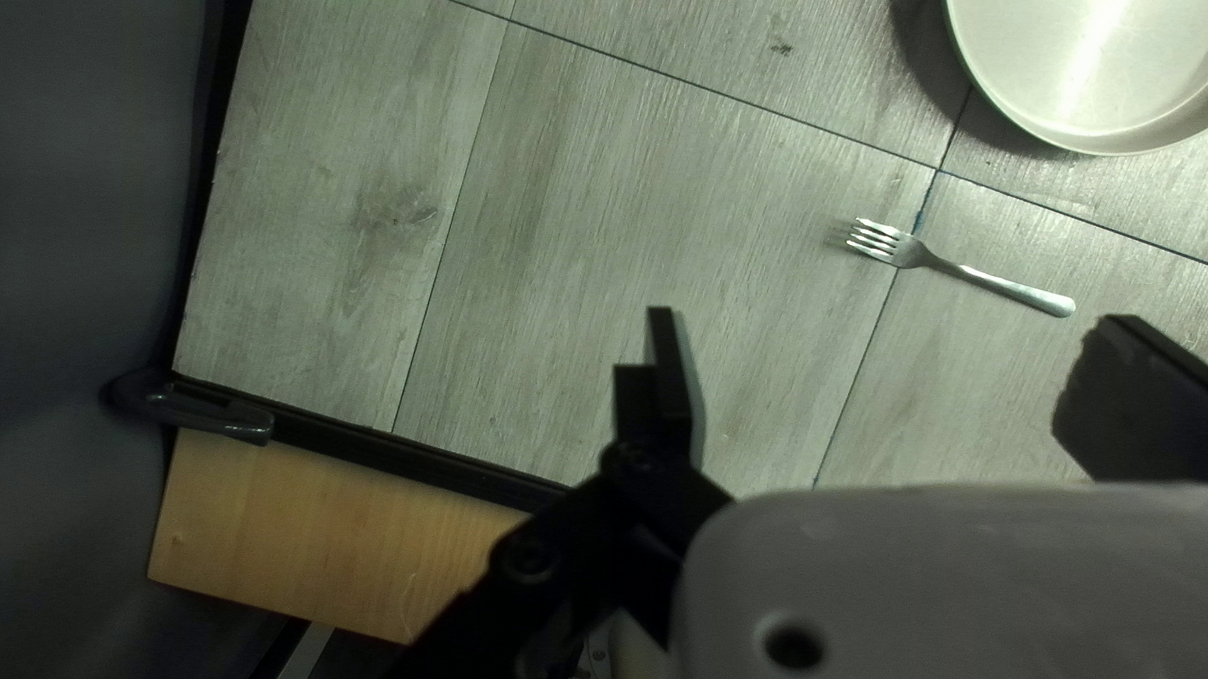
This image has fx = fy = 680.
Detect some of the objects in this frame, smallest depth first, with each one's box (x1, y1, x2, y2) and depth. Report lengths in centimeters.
- black clamp: [109, 368, 275, 446], 44.3 cm
- white plate: [946, 0, 1208, 155], 45.9 cm
- silver metal fork: [846, 218, 1075, 317], 47.2 cm

